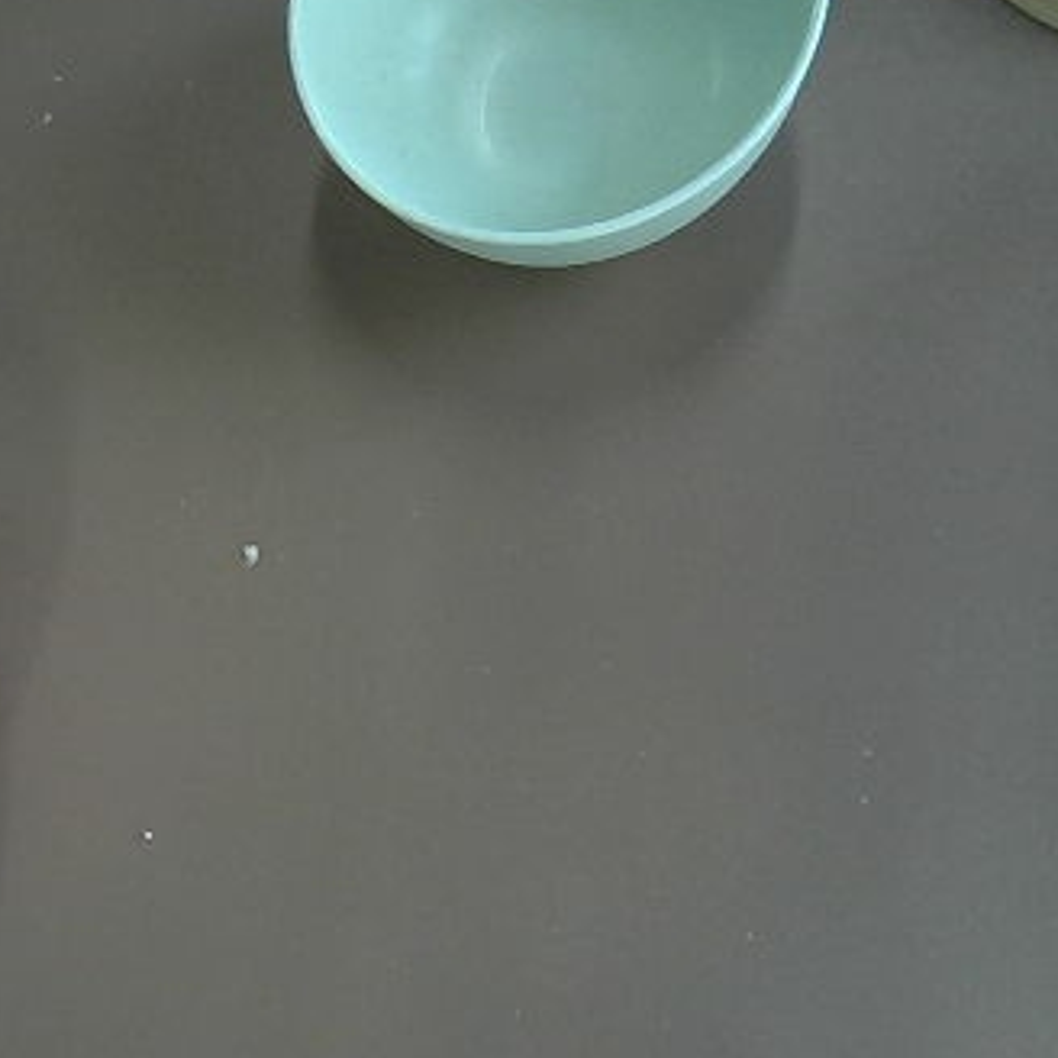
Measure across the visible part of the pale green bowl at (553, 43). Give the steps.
Real span ≈ 12.9 cm
Opposite edges: (291, 56), (811, 56)
Span in pixels = 811 - 291 = 520 px
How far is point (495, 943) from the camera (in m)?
0.384
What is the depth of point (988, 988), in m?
0.357
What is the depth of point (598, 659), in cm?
39.2
